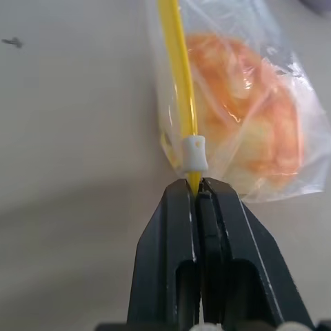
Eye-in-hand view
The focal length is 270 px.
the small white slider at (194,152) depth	8.3 cm.
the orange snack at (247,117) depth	13.1 cm.
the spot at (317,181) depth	16.8 cm.
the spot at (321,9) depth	42.6 cm.
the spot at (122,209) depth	11.4 cm.
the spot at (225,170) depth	12.4 cm.
